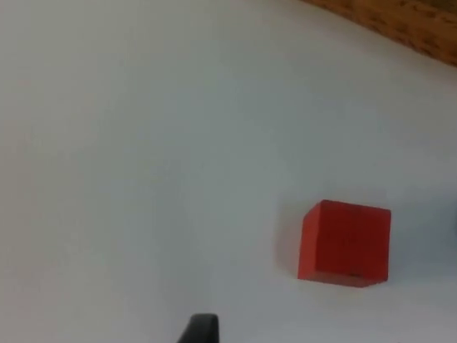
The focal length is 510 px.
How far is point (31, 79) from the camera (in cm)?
39.9
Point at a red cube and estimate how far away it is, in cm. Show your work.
Location: (345, 236)
Opposite edges: (302, 239), (388, 248)
Apparent size = sqrt((388 - 302)^2 + (248 - 239)^2) = 86 px
Real size ≈ 6.0 cm
Distance = focal length * real size / apparent size = 510 * 6.0 / 86 = 35.6 cm
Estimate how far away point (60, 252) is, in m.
0.367
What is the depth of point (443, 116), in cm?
42.3
